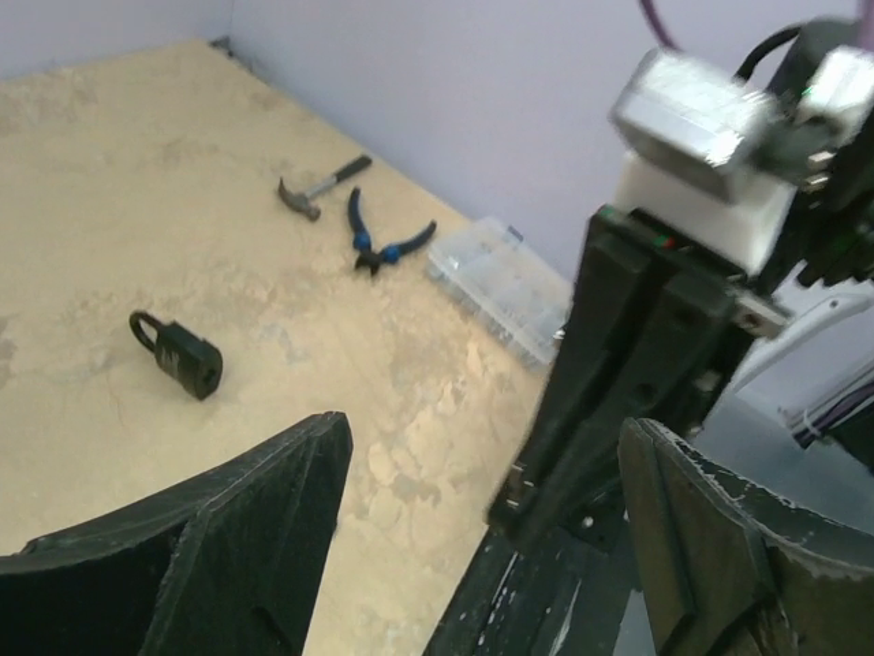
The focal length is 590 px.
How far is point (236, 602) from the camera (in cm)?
8.7
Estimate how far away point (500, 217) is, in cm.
86.8
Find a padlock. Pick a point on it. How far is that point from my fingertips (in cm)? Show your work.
Where the fingertips would meet: pixel (482, 429), depth ≈ 14.8 cm
Padlock: pixel (189, 358), depth ≈ 47.0 cm
Ahead = object depth − fingertip depth = 47.0 − 14.8 = 32.2 cm
Right of the fingertips ≈ -25.4 cm
Down from the fingertips ≈ -0.4 cm
Distance = √(ahead² + right² + down²) = √(32.2² + (-25.4)² + (-0.4)²) = 41.0 cm
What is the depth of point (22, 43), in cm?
63.6
